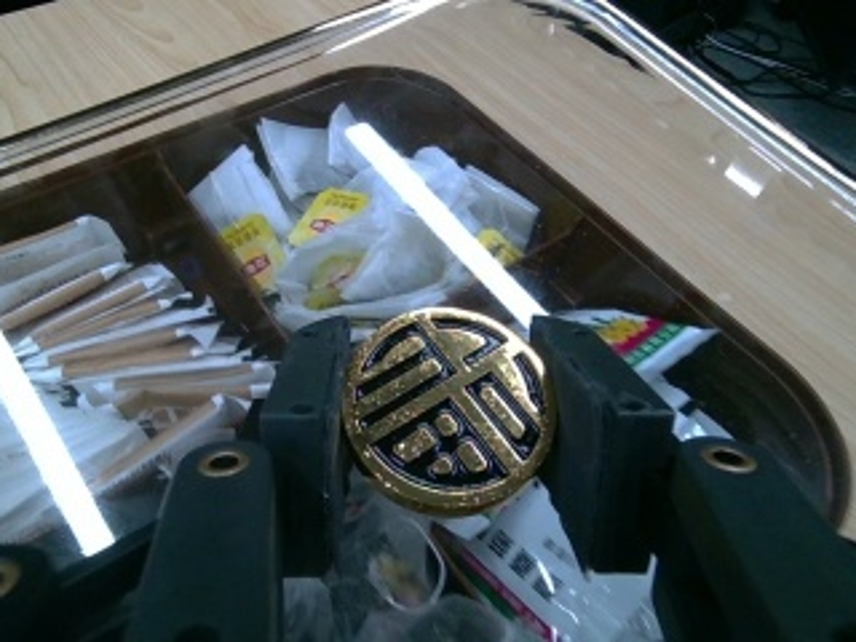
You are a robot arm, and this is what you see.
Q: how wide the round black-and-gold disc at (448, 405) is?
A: 33 millimetres
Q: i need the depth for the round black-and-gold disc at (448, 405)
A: 91 millimetres
